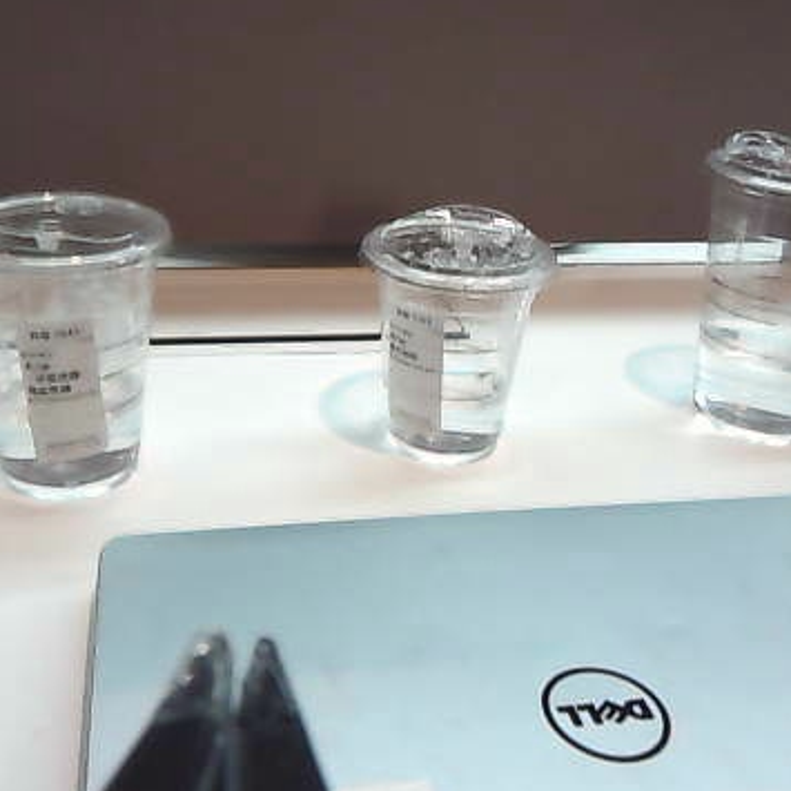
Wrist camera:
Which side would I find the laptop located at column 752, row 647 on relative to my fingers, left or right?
Right

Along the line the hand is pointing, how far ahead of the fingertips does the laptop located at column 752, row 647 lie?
190 millimetres

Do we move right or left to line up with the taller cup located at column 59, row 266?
Left

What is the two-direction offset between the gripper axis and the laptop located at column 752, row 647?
Right 156 millimetres; down 215 millimetres

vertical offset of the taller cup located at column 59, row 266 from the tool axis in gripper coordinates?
Down 122 millimetres

